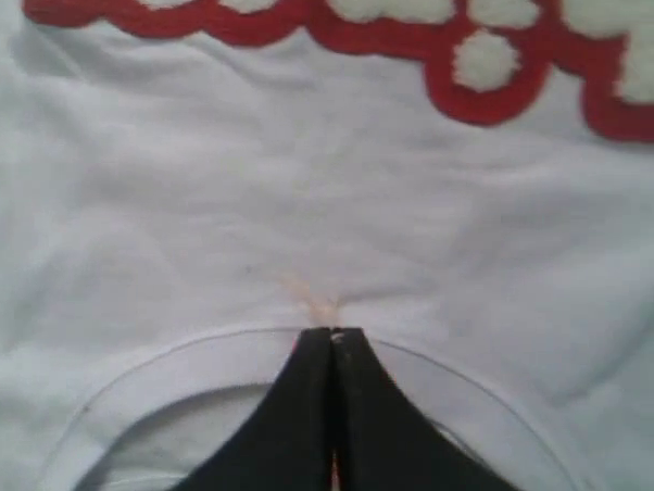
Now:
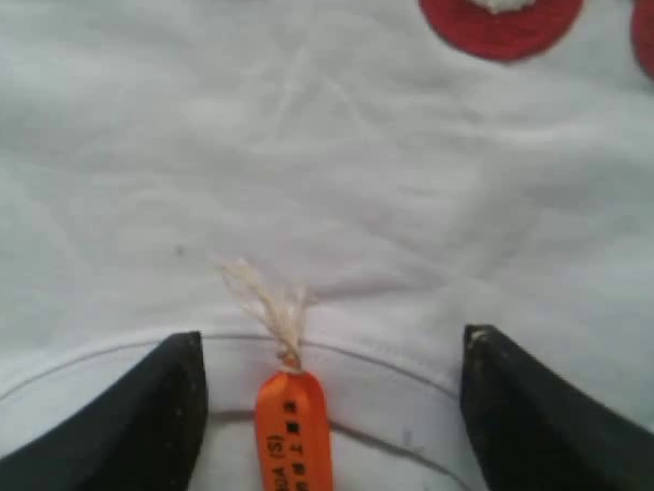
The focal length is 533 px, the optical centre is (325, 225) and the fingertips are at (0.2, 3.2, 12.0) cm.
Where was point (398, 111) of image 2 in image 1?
[408, 163]
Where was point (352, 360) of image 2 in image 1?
[375, 344]
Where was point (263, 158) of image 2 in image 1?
[309, 199]
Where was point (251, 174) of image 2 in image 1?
[300, 211]
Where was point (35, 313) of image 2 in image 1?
[142, 316]
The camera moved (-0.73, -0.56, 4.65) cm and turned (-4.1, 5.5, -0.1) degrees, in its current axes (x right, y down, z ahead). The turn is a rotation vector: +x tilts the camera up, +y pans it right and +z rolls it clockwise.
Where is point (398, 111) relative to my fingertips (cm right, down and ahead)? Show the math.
Match in image 1: (408, 163)
Lens distortion: small
With the camera's turn undone = (408, 163) rotated by (4.1, -5.5, 0.1) degrees = (357, 125)
Parallax in x = 357 - 398 = -41 px
Pixels from centre = 357 - 325 = 32 px
Depth = (focal length × move right - pixels from centre × move ahead) / parallax = (533 × (-0.73) - 32 × 4.65) / (-41) = (-389.09 - 148.8) / (-41) = -537.89 / (-41) = 13.1 cm
Right of the camera = (x - centre x) × depth / focal length = (398 - 325) × 13.1 / 533 = 1.8 cm
Down from the camera = (y - centre y) × depth / focal length = (111 - 225) × 13.1 / 533 = -2.8 cm
Offset = (right, down, depth) - fingertips = (1.8, -2.8, 13.1) - (0.2, 3.2, 12.0) = (1.6, -6.0, 1.1) cm
Is that point where the fingertips would close? no
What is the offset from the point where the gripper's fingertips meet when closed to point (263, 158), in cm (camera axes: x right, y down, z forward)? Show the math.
Match in image 1: (309, 199)
Lens distortion: small
With the camera's turn undone = (309, 199) rotated by (4.1, -5.5, 0.1) degrees = (257, 160)
Parallax in x = 257 - 263 = -6 px, too small to triangulate
Depth ≈ 13.6 cm
Right of the camera = (x - centre x) × depth / focal length = (263 - 325) × 13.6 / 533 = -1.6 cm
Down from the camera = (y - centre y) × depth / focal length = (158 - 225) × 13.6 / 533 = -1.7 cm
Offset = (right, down, depth) - fingertips = (-1.6, -1.7, 13.6) - (0.2, 3.2, 12.0) = (-1.8, -4.9, 1.6) cm
Is that point where the fingertips would close? no
